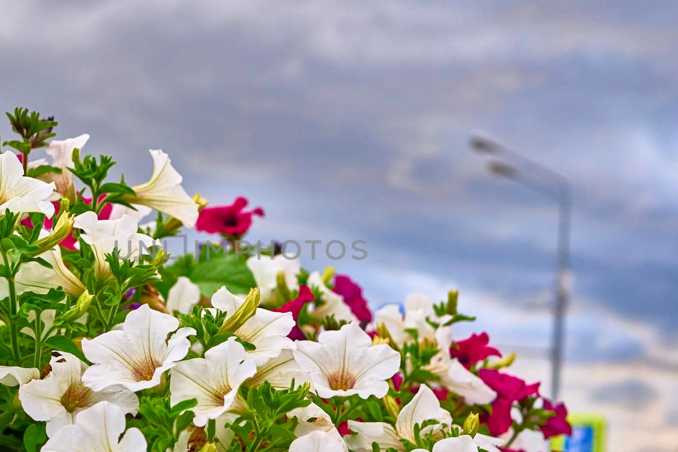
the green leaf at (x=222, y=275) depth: 79.3 cm
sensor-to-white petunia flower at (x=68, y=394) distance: 53.3 cm
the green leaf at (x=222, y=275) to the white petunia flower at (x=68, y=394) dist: 27.6 cm
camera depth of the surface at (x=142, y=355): 51.9 cm
